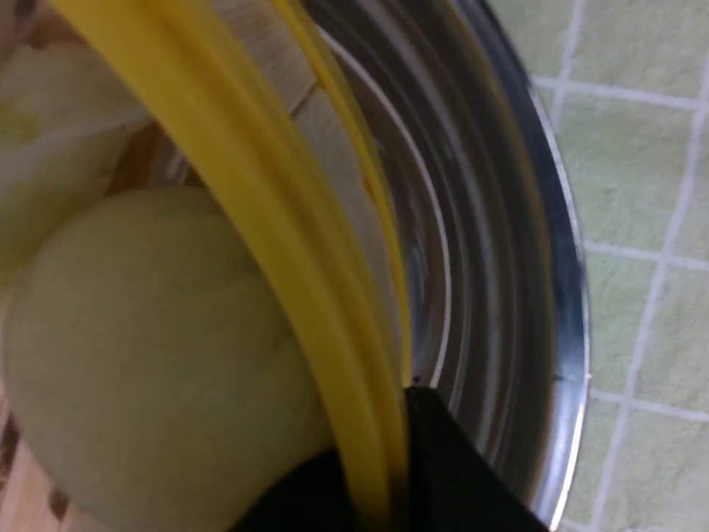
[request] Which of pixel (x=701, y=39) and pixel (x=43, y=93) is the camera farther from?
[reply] pixel (x=701, y=39)
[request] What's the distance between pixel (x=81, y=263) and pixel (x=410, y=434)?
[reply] 5.2 cm
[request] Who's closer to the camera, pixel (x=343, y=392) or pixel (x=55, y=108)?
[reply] pixel (x=343, y=392)
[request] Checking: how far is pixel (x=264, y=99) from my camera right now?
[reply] 7.7 cm
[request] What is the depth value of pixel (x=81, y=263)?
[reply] 9.3 cm
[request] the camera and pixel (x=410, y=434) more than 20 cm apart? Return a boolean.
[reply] false
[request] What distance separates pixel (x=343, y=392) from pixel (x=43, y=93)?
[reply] 6.8 cm
